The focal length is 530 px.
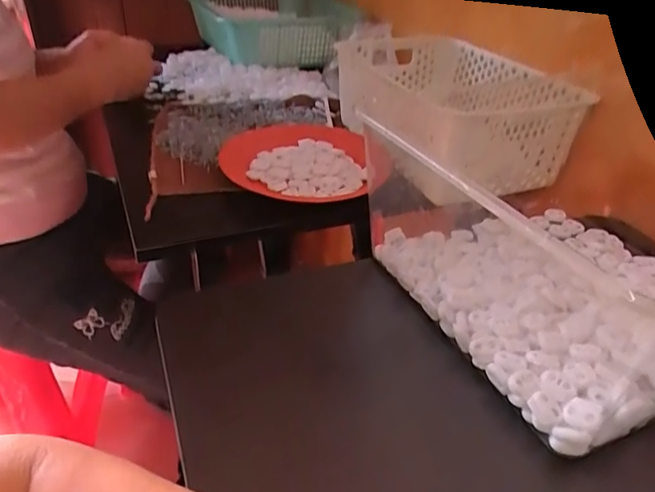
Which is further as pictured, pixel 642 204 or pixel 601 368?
pixel 642 204

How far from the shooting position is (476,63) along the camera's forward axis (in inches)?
30.92

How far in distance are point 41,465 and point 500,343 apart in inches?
11.52

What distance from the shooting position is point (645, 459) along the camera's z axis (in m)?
0.334

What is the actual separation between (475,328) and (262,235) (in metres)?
0.241

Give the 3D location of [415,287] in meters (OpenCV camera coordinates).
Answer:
(0.075, 0.035, 0.454)

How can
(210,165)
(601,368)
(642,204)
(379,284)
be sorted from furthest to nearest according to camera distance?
1. (642,204)
2. (210,165)
3. (379,284)
4. (601,368)

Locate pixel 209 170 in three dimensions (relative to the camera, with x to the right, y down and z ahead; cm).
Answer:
(-14.3, -9.2, 64.6)

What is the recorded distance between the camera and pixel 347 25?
107.0 centimetres

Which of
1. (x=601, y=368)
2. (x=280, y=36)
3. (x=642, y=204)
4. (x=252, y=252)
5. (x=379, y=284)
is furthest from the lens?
(x=280, y=36)

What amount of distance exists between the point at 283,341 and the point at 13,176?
457mm

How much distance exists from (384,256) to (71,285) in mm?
511

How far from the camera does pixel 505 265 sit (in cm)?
46.8

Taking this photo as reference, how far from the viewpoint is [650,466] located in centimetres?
33.1

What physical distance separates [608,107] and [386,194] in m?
0.255

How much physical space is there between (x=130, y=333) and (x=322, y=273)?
416 mm

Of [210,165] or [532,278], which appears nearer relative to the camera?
[532,278]

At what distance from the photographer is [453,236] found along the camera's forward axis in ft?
1.758

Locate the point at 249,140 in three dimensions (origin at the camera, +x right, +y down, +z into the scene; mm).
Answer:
(-97, -131, 661)

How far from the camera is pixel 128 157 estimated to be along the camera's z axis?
33.14 inches

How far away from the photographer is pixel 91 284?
0.788 m

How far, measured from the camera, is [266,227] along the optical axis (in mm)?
541

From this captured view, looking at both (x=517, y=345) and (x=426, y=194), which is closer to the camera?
(x=517, y=345)
